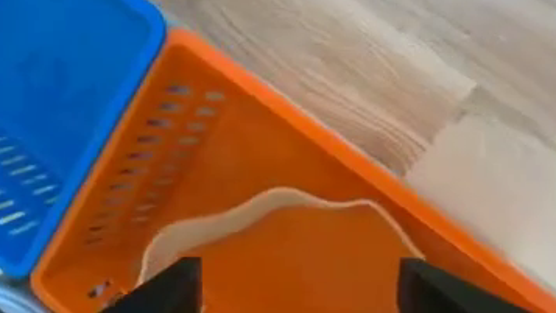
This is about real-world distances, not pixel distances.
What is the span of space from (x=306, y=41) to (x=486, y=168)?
0.084 meters

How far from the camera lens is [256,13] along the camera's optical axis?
20.7cm

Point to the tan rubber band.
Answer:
(292,212)

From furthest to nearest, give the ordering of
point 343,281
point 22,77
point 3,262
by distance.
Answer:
point 22,77, point 343,281, point 3,262

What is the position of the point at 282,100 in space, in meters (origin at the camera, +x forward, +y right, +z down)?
(0.149, 0.001, -0.016)

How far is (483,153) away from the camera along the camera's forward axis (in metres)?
0.193

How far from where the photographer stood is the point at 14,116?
237mm

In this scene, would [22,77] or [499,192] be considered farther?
[22,77]

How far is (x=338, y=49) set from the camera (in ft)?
0.659

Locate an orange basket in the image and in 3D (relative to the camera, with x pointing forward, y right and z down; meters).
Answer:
(268,299), at (0.218, -0.004, 0.063)

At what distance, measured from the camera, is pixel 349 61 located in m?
0.200

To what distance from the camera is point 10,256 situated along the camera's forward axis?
0.181 m

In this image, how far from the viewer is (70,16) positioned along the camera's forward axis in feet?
0.735

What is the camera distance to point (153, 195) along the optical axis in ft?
0.690

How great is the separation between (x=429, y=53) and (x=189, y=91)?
8.9 centimetres

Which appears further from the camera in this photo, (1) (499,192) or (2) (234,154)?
(2) (234,154)

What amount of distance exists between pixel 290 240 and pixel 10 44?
0.159 m

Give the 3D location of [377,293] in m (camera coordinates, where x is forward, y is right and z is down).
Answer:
(0.206, 0.041, 0.056)

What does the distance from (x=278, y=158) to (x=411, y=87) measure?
0.058 meters
